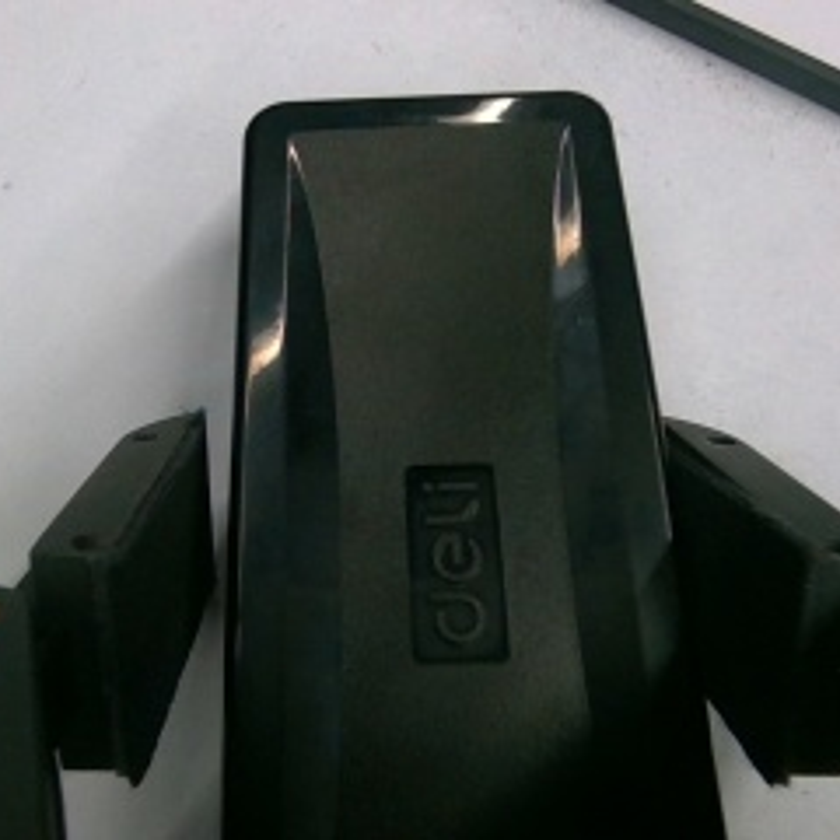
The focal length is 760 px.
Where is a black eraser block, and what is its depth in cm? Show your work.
Pixel: (453, 474)
Edge pixels: (236, 465), (659, 465)
Span in pixels = 659 - 236 = 423 px
True span ≈ 4.5 cm
Depth = focal length × true span / span in pixels = 760 × 4.5 / 423 = 8.1 cm
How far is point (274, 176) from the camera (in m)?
0.090
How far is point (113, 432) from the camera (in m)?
0.121
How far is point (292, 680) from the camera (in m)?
0.073
